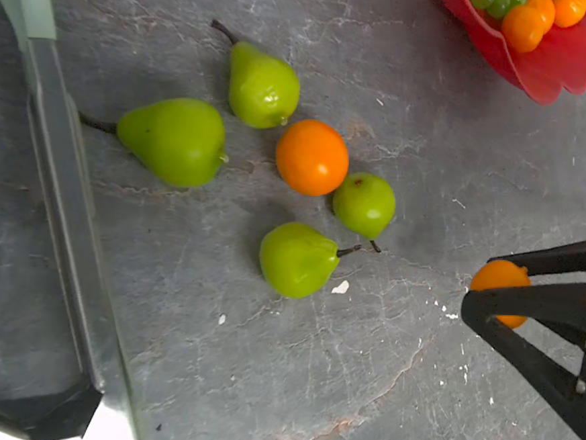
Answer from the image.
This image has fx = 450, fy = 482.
> Work out how far the surface at (424, 21) is from the camera's viewpoint.
(1) 0.156 meters
(2) 0.288 meters
2
> Estimate the distance between the camera and the surface at (498, 115).
(1) 0.183 meters
(2) 0.608 meters
(3) 0.334 meters
(4) 0.101 meters
3
> Let me know the depth of the surface at (264, 68).
(1) 0.646 meters
(2) 0.194 meters
(3) 0.354 meters
2
> 0.14 meters — is the surface at (141, 377) closer than that to the camera?
(1) Yes
(2) No
2
